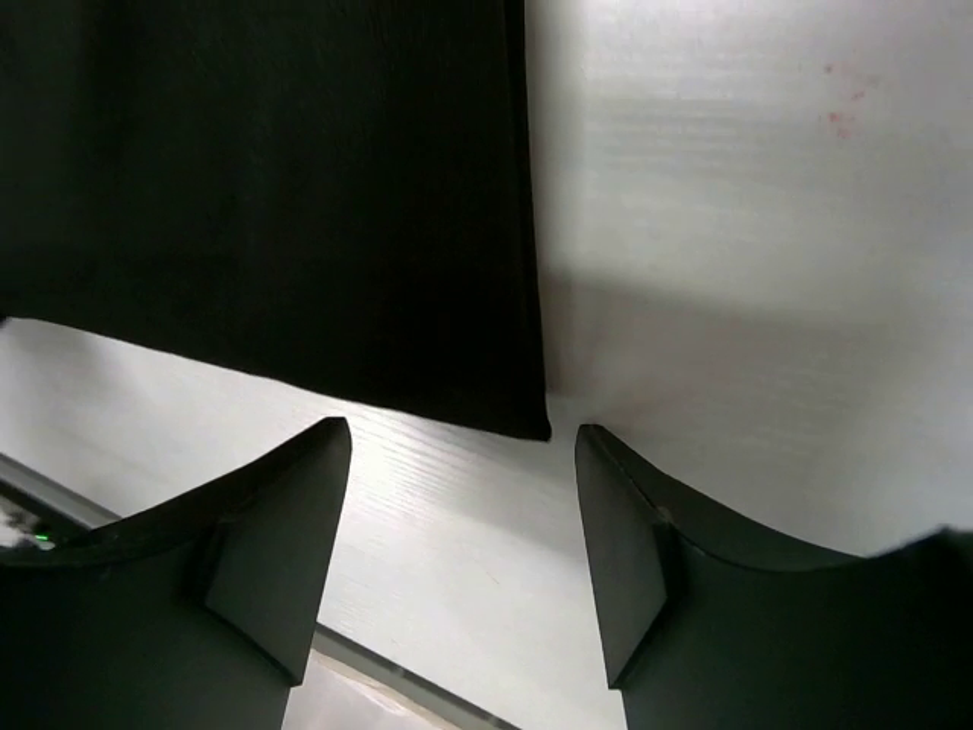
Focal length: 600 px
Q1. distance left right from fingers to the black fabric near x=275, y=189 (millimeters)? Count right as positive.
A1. -46

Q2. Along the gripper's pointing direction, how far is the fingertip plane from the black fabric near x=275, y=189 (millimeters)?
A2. 46

